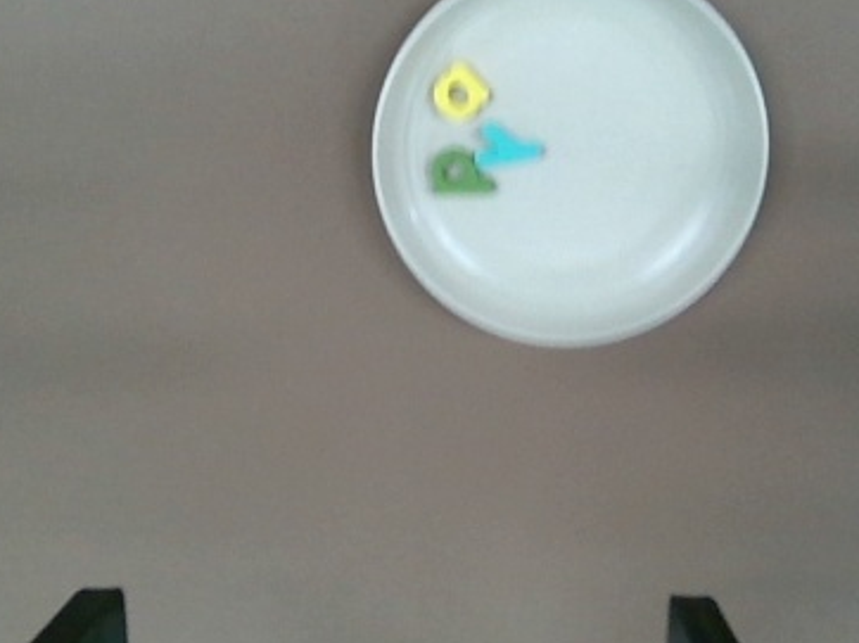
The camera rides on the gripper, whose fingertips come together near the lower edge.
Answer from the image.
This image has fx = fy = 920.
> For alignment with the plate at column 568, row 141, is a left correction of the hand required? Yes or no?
no
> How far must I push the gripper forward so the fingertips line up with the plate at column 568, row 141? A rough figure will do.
0.33 m in the pointing direction.
